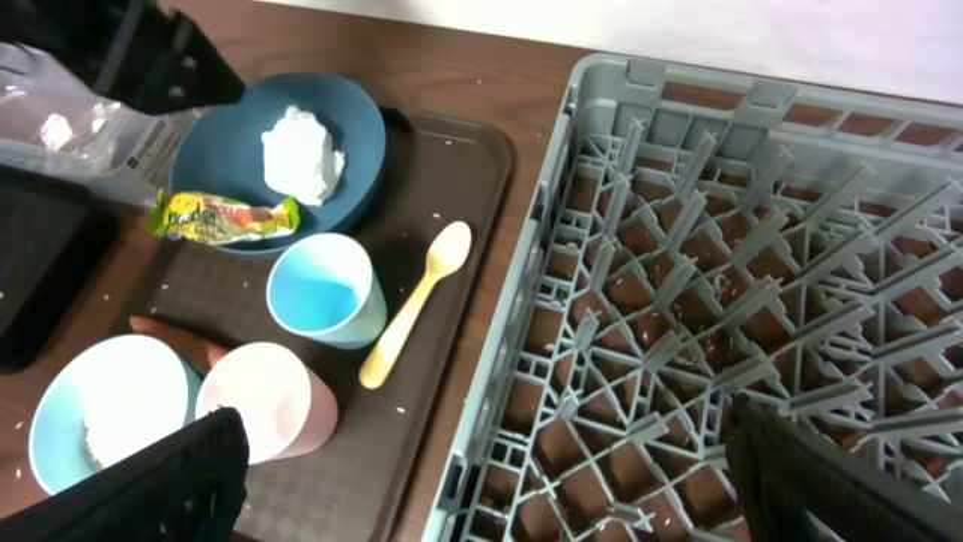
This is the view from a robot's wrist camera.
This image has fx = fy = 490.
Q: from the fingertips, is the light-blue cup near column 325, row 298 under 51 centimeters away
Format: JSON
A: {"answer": true}
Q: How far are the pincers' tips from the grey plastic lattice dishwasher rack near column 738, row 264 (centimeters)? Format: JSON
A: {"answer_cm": 37.0}
